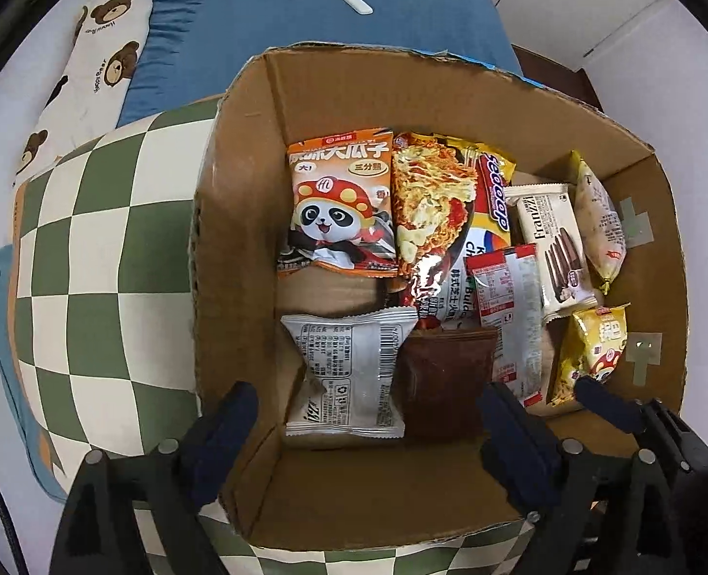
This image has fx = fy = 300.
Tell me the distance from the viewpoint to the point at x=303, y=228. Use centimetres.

17.5 cm, roughly.

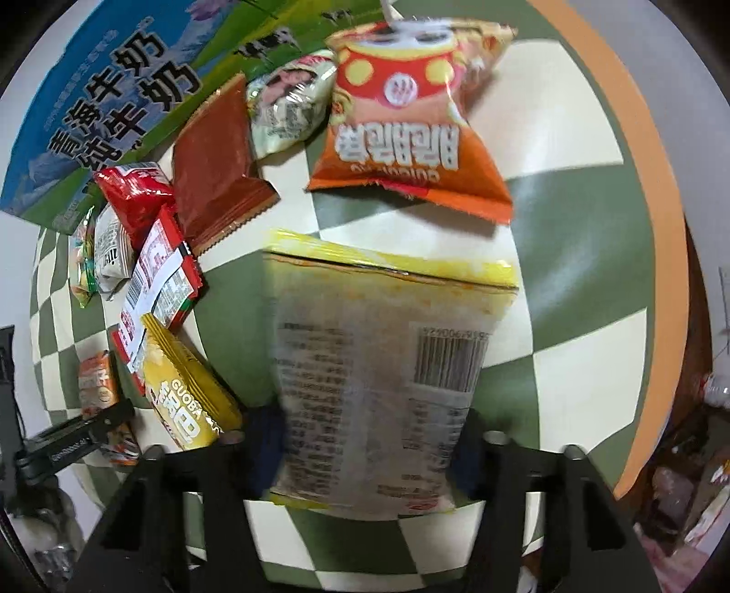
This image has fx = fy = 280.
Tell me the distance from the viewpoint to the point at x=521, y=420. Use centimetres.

8.9 cm, roughly.

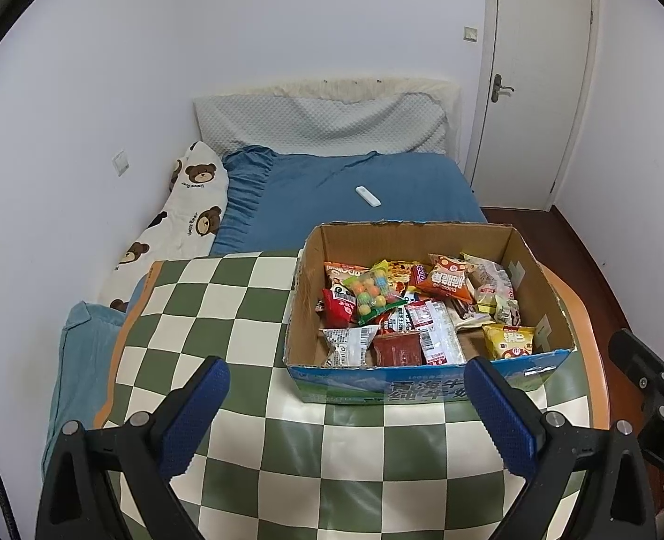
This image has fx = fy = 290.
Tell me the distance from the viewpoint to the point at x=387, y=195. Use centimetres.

122.2 cm, roughly.

